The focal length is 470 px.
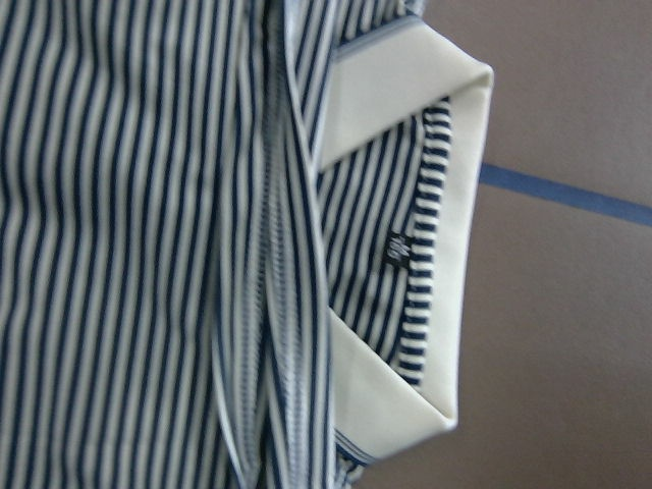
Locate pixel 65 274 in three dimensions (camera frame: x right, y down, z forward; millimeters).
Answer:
(-96, 12, 172)

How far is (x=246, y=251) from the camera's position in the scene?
18.4 cm

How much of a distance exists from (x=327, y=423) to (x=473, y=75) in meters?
0.158

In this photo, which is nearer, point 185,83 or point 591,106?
point 185,83

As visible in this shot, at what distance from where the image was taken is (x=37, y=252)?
171 mm

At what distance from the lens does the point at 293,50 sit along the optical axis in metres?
0.191

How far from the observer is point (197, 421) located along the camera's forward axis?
184 millimetres

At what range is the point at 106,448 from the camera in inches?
6.94

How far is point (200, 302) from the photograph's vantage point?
183 mm

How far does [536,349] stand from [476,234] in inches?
2.59

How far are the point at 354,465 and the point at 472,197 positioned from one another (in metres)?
0.129

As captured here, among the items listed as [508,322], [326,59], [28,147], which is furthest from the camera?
[508,322]

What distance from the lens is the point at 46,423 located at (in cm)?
17.1

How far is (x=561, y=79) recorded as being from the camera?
238 millimetres

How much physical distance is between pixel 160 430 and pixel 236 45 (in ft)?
0.503

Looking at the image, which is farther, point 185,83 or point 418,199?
point 418,199

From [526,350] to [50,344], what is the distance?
8.15 inches

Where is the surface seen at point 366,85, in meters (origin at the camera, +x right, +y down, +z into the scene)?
(0.016, -0.067, 0.199)

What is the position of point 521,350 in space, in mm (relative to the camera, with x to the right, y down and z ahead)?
(94, 53, 229)

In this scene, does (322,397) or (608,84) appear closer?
(322,397)

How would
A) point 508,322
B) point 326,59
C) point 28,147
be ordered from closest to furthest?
1. point 28,147
2. point 326,59
3. point 508,322

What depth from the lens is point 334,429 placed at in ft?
0.638

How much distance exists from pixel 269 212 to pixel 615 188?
0.185 meters
